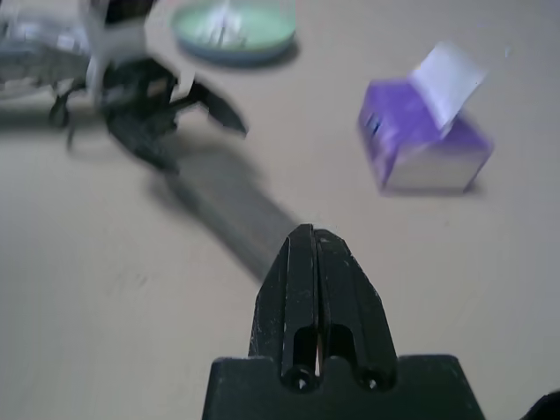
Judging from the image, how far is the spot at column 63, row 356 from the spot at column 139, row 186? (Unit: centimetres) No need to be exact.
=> 16
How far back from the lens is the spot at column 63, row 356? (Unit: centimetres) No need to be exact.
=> 22
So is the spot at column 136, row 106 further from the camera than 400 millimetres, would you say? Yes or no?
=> no
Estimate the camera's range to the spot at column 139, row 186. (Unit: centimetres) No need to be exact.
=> 33
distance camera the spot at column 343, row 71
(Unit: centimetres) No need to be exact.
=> 55
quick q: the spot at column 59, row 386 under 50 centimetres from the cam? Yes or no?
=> yes
